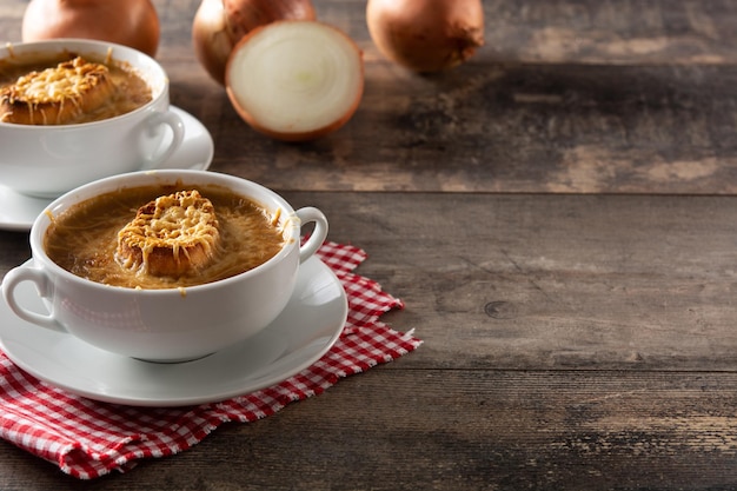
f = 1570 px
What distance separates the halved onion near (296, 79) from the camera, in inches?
37.2 inches
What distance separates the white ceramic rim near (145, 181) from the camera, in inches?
28.9 inches
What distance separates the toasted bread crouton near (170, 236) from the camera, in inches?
26.9 inches
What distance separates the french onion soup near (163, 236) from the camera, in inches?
26.9 inches
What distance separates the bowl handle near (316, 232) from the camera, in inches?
28.2 inches
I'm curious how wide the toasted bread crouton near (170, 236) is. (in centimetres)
4.7 centimetres
